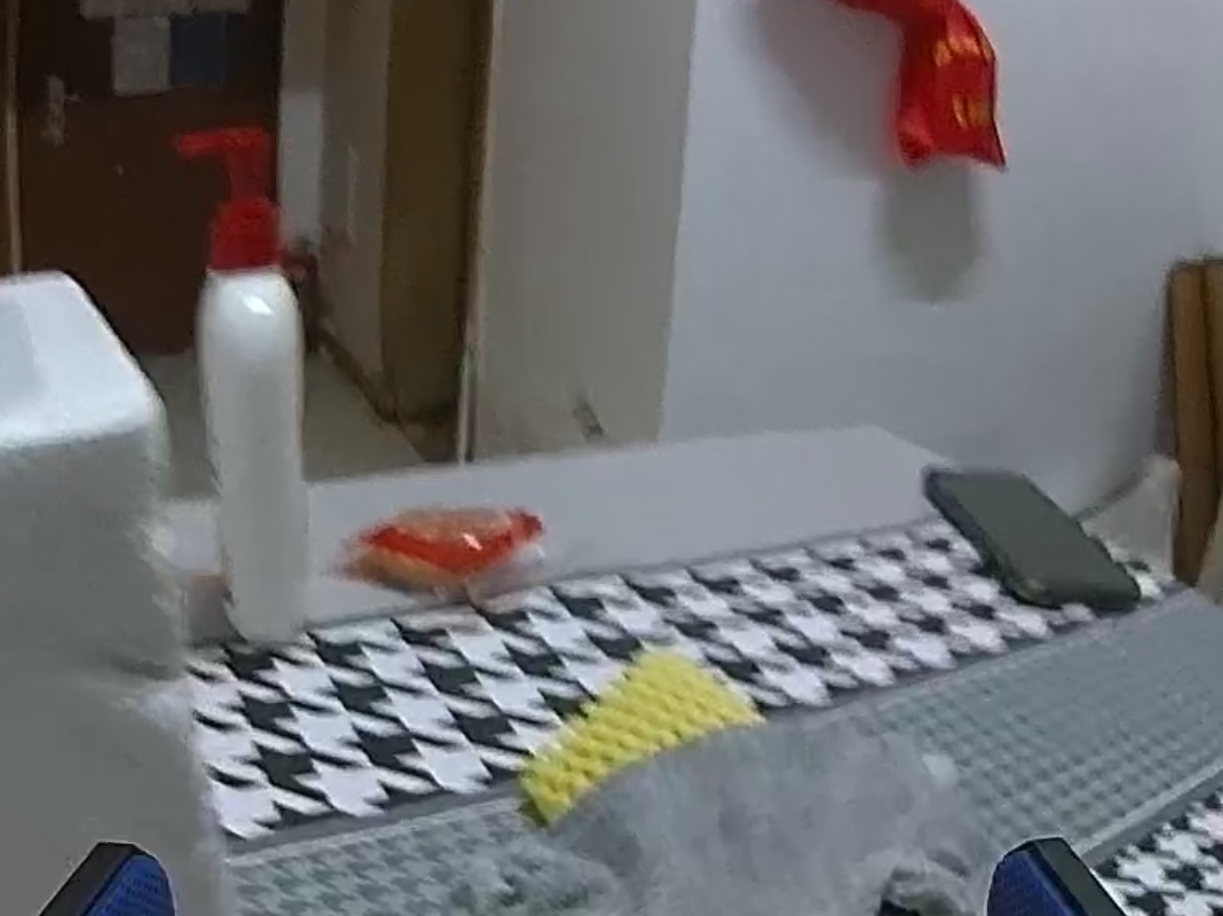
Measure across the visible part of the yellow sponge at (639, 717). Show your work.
Actual span ≈ 6.9 cm
Edge pixels: (522, 775), (720, 678)
Span in pixels = sqrt((720 - 522)^2 + (775 - 678)^2) = 220 px
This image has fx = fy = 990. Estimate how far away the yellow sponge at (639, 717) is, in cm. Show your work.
Depth = focal length * actual span / span in pixels = 990 * 6.9 / 220 = 31.1 cm
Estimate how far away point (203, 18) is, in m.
3.060
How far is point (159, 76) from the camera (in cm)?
308.6
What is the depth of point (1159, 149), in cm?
173.6
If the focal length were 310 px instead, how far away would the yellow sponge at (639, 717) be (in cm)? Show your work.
Depth = focal length * actual span / span in pixels = 310 * 6.9 / 220 = 9.7 cm
